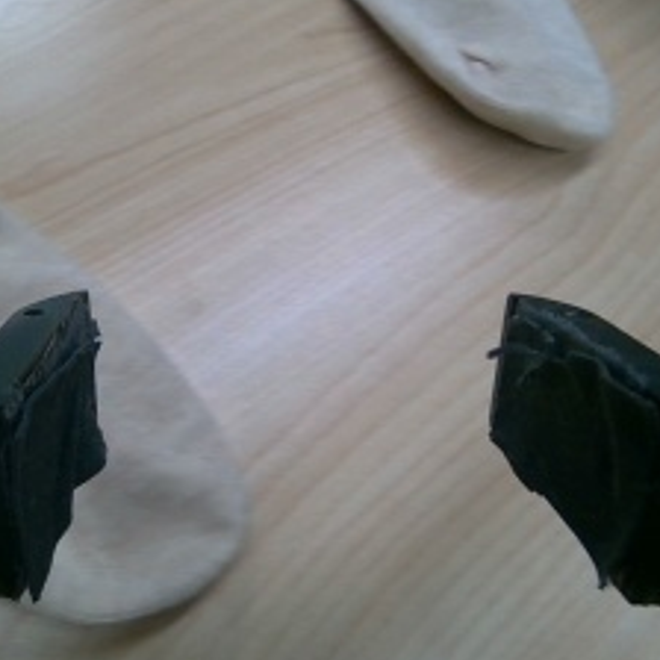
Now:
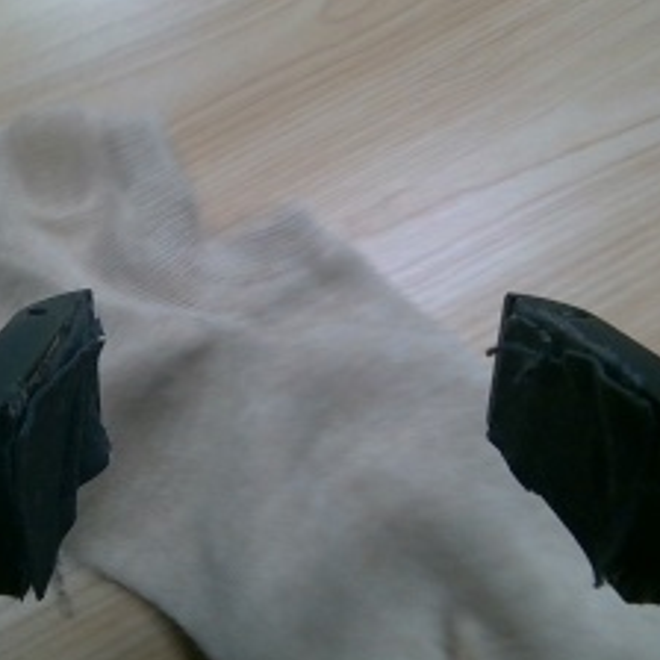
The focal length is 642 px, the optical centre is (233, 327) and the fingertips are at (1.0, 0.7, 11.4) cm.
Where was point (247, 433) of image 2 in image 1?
out of view
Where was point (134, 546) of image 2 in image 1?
out of view
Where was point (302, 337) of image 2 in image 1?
out of view
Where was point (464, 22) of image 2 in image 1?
[119, 25]
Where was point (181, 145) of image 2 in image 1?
out of view
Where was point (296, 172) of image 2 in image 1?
out of view
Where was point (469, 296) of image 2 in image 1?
[102, 235]
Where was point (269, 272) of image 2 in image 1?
out of view
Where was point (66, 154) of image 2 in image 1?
out of view
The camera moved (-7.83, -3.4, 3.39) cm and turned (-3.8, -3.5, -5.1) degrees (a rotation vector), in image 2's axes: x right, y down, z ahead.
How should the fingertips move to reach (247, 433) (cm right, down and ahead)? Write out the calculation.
Same point in image 1: out of view, so can't triangulate
Depth by eye ~ 13.1 cm
Right of the camera = (x - centre x) * depth / focal length = (247 - 233) * 13.1 / 642 = 0.3 cm
Down from the camera = (y - centre y) * depth / focal length = (433 - 327) * 13.1 / 642 = 2.2 cm
Offset = (right, down, depth) - fingertips = (0.3, 2.2, 13.1) - (1.0, 0.7, 11.4) = (-0.7, 1.5, 1.7) cm
If I closed now, would that point be between the fingertips? no
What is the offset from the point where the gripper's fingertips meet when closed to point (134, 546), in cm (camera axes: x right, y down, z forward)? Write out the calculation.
Same point in image 1: out of view, so can't triangulate
Depth by eye ~ 12.3 cm
Right of the camera = (x - centre x) * depth / focal length = (134 - 233) * 12.3 / 642 = -1.9 cm
Down from the camera = (y - centre y) * depth / focal length = (546 - 327) * 12.3 / 642 = 4.2 cm
Offset = (right, down, depth) - fingertips = (-1.9, 4.2, 12.3) - (1.0, 0.7, 11.4) = (-2.9, 3.5, 0.9) cm
If I closed now, would that point be between the fingertips? no
